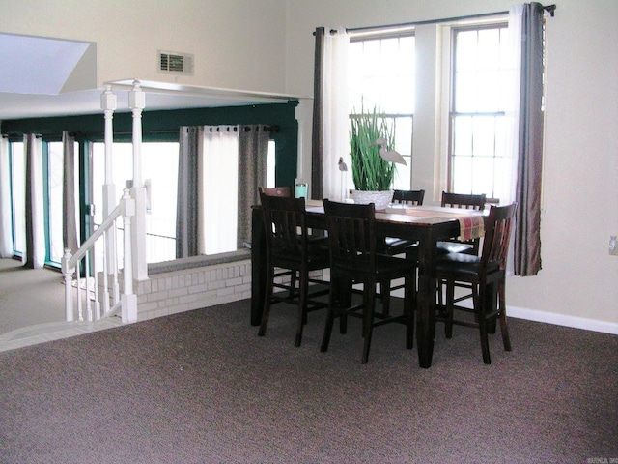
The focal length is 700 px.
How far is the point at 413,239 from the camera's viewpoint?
4148mm

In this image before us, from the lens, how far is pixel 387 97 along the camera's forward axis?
6.23m

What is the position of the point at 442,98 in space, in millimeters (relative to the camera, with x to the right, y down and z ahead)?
(1113, -1113, 5824)

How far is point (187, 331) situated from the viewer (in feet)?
16.3

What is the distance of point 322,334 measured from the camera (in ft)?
16.0

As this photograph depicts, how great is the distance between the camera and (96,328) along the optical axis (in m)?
4.99

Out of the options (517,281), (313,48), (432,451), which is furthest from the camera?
(313,48)

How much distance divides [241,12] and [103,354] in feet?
11.1

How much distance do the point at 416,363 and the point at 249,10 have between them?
12.2 feet

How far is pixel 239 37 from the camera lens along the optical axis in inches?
248

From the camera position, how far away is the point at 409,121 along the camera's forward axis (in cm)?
610

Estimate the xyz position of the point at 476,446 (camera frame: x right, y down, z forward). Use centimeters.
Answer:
(75, 96, 315)

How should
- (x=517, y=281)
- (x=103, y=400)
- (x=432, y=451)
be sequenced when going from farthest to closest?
(x=517, y=281), (x=103, y=400), (x=432, y=451)

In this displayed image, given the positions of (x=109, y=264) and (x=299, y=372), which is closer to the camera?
(x=299, y=372)

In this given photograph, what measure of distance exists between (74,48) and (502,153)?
338cm

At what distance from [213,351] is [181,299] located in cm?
110

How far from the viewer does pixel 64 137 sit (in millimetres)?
10469

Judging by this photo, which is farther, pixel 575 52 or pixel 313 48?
pixel 313 48

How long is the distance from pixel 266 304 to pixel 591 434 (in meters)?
2.27

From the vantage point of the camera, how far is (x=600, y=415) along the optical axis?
3477 millimetres

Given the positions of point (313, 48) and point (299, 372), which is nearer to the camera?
point (299, 372)

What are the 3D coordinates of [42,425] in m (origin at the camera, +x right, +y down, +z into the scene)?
(-1.28, 0.93, 3.36)

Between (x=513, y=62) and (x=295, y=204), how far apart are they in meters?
2.04
